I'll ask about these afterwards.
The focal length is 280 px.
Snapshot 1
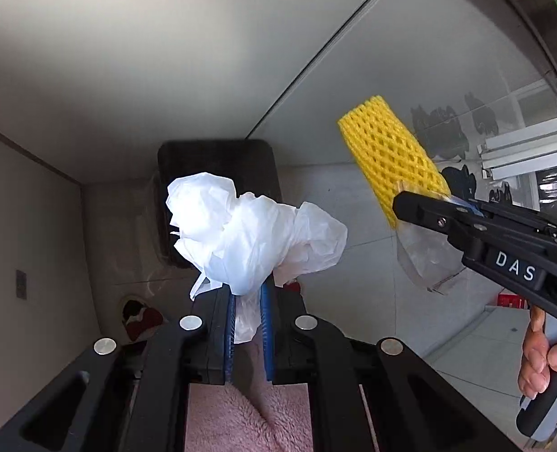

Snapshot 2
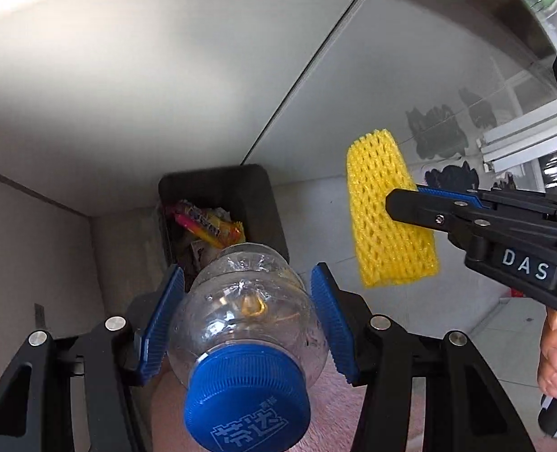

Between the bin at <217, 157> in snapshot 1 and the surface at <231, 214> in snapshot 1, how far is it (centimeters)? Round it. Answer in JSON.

{"result_cm": 44}

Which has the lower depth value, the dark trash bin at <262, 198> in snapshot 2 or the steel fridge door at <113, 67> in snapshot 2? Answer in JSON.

{"result": "steel fridge door"}

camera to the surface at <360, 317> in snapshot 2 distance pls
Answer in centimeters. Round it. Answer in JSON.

{"result_cm": 9}

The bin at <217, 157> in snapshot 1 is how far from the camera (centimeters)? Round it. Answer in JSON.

{"result_cm": 52}

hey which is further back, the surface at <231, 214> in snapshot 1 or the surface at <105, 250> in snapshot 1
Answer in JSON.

{"result": "surface at <105, 250> in snapshot 1"}

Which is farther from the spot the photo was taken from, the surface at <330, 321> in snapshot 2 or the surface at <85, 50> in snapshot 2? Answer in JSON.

{"result": "surface at <85, 50> in snapshot 2"}

